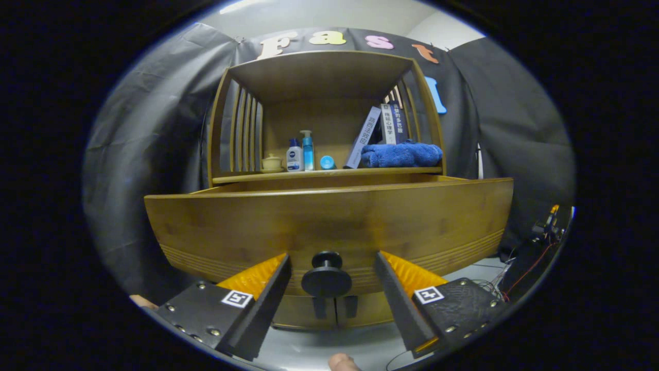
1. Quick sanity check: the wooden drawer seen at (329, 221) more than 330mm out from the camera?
nope
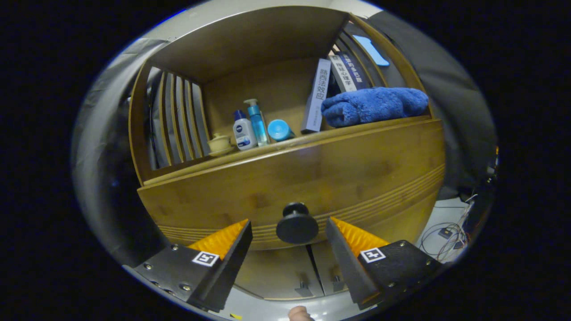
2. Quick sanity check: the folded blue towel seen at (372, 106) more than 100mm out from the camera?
yep
